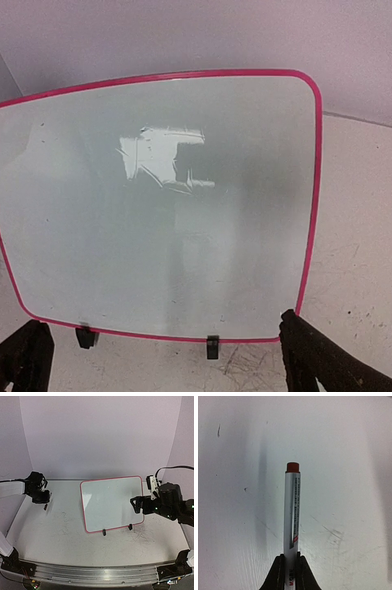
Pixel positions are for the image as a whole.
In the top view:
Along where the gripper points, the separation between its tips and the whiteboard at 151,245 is 15.6cm.
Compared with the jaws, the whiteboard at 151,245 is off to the left.
